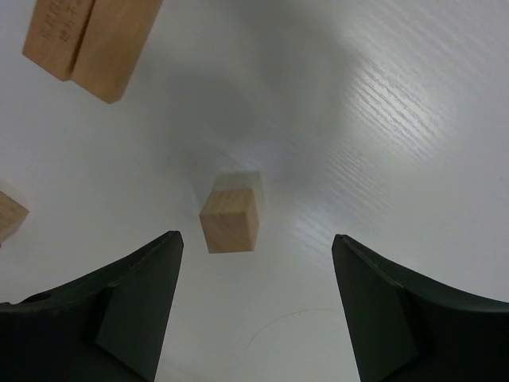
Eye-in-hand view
Numbering them 1 and 2 from the left in this photo, which gets number 1, the tan block at (59, 21) or the tan cube at (228, 216)?
Options: the tan cube | the tan block
the tan block
If a sideways scanning beam hits the tan block at (59, 21) after the tan cube at (228, 216), is it travelling toward the left or right?
Options: right | left
left
